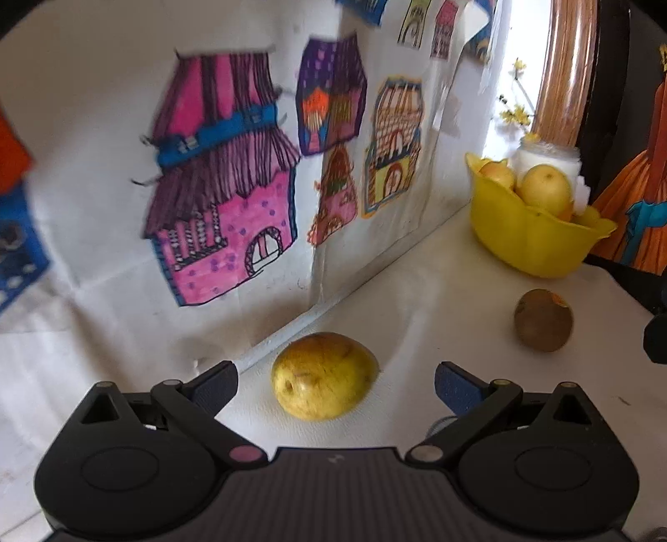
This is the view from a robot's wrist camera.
point-to-point distance the yellow pear at <323, 375>–the brown kiwi at <543, 319>: 196 mm
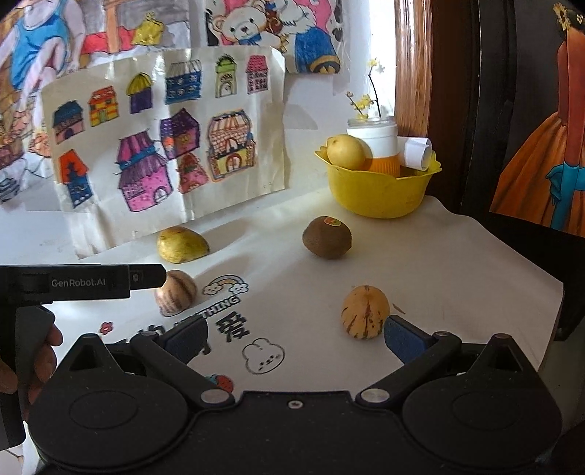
point-to-point distance the point at <399, 99>–the yellow striped fruit at <364, 312>: 426 mm
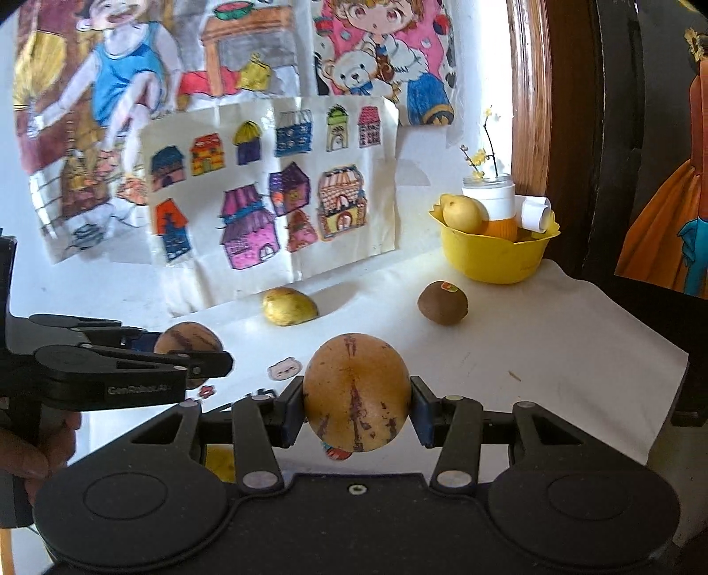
point-to-point distance the point at <333, 494>–the yellow bowl at <496, 259>: 444 mm
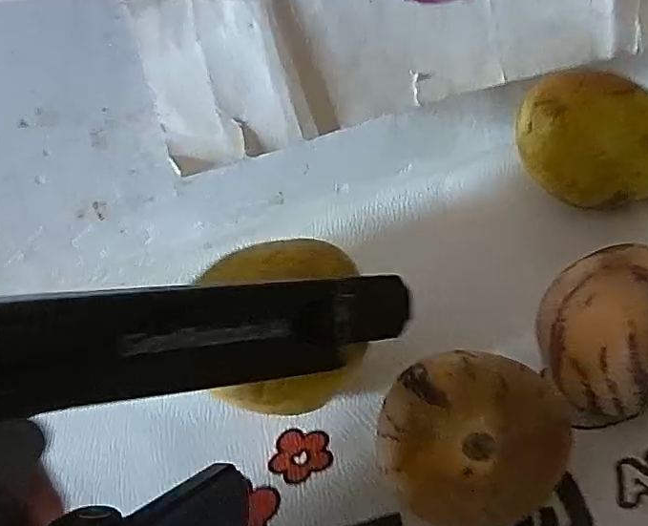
point-to-point distance the striped tan melon at <475, 439>–the point at <565, 383>: 38 mm
